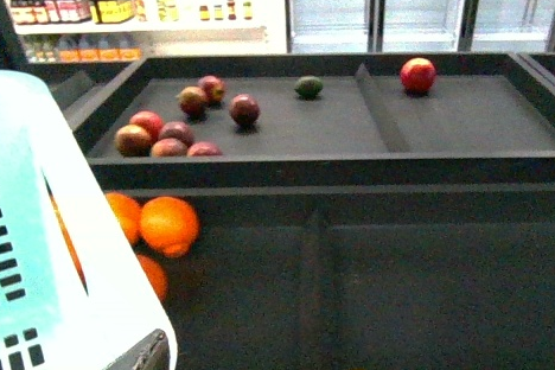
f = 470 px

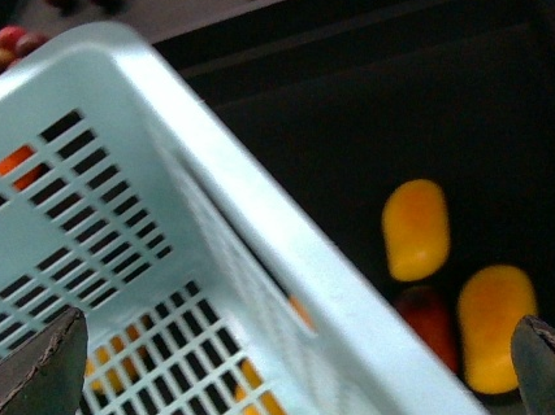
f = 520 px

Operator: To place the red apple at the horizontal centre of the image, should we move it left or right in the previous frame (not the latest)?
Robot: left
